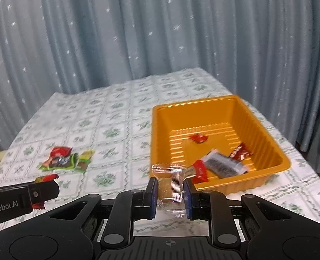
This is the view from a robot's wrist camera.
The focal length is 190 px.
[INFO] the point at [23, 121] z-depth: 952 mm.
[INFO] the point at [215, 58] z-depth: 972 mm.
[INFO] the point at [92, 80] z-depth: 966 mm.
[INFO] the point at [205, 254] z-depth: 48 mm.
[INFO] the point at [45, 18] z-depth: 720 mm.
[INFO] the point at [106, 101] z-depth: 727 mm.
